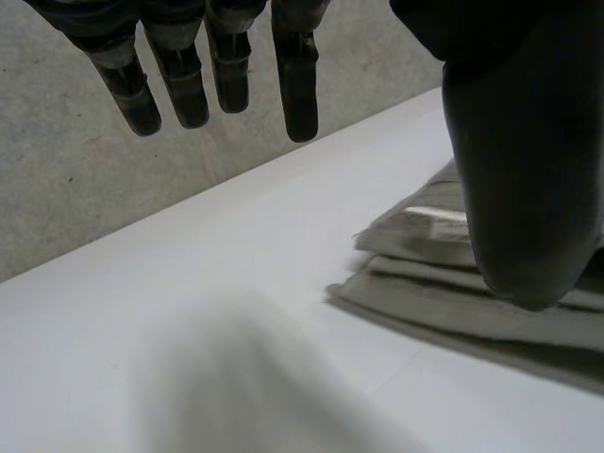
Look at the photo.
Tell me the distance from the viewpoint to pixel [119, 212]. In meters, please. 0.605
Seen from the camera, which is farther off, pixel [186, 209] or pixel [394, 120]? pixel [394, 120]
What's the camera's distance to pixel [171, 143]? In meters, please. 0.627
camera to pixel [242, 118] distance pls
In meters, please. 0.685
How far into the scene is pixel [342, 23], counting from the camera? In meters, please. 0.759
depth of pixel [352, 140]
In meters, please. 0.703
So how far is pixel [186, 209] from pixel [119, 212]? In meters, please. 0.113
